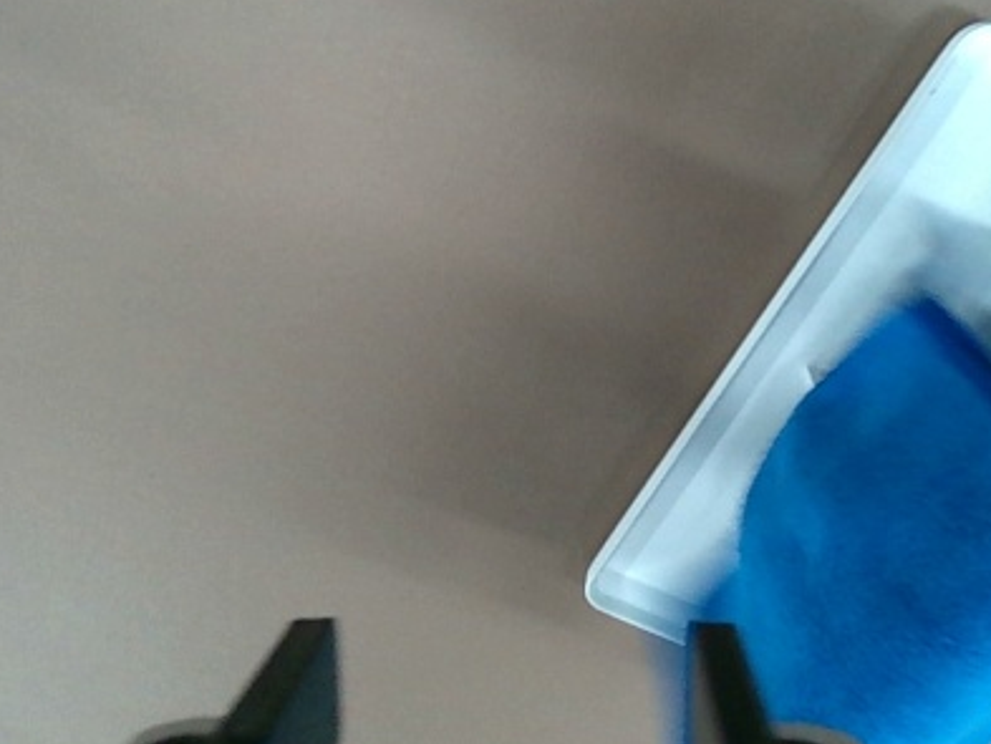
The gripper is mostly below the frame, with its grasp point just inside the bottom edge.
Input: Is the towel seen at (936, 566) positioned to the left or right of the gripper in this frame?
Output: right
